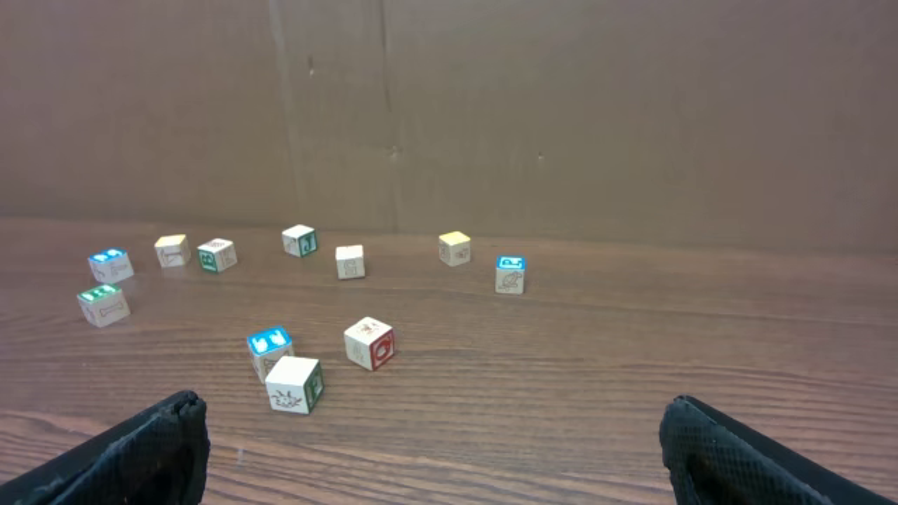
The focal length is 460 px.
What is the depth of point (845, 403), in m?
0.342
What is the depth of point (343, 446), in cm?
31.6
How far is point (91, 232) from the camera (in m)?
0.686
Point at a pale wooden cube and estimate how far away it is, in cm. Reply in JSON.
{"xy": [295, 380], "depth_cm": 33.3}
